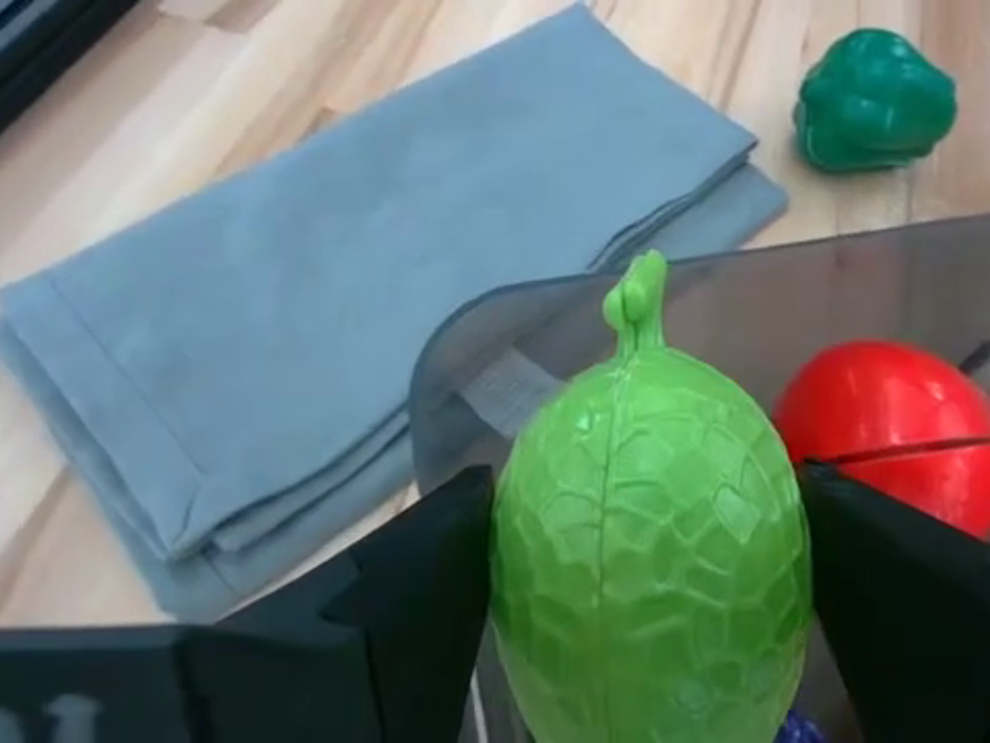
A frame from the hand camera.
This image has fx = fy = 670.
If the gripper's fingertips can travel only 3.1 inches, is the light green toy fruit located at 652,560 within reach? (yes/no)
Yes.
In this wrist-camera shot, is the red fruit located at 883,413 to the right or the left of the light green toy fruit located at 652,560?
right
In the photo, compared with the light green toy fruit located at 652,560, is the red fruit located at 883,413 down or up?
up
